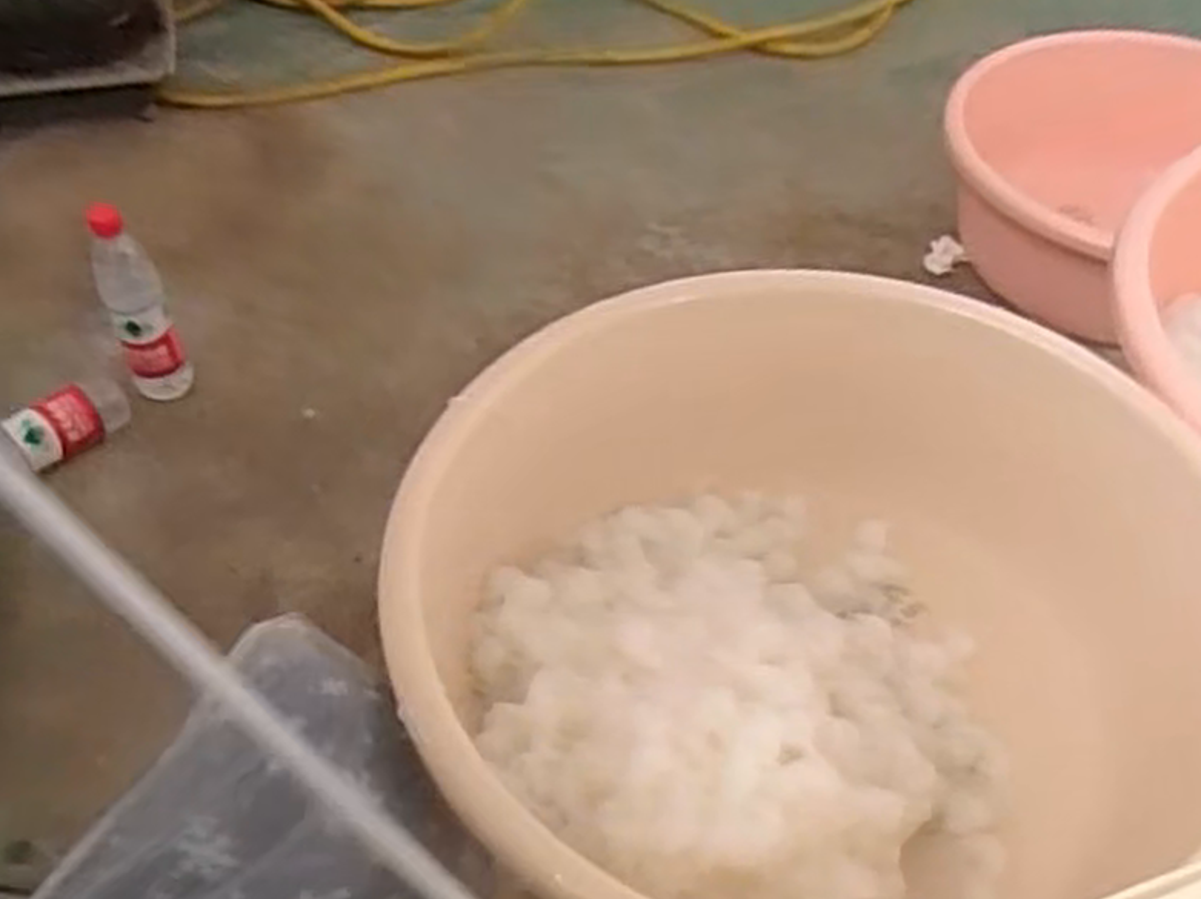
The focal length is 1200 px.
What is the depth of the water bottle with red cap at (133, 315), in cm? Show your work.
Opposite edges: (98, 203), (169, 402)
Actual size ~ 21.8 cm
Size in the image = sqrt((169 - 98)**2 + (402 - 203)**2) = 211 px
Distance = focal length * actual size / size in the image = 1200 * 21.8 / 211 = 124.0 cm
